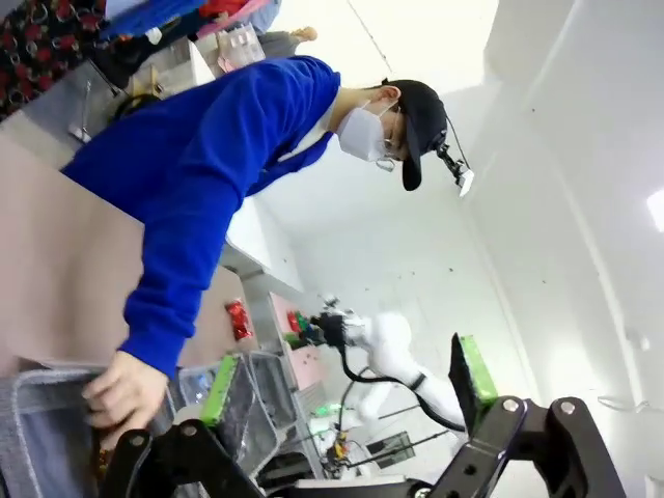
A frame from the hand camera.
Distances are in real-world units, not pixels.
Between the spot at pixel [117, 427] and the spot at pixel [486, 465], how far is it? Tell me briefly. Just about 0.44 m.
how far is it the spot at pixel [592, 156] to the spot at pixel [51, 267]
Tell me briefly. About 2.18 m.
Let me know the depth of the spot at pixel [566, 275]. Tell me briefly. Close to 2.19 m.
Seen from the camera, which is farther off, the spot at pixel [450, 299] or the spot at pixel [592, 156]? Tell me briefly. My answer is the spot at pixel [450, 299].
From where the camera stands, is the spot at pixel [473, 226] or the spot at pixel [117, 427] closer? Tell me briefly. The spot at pixel [117, 427], by the look of it.
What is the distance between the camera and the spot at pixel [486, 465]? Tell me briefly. Somewhere near 0.07 m.
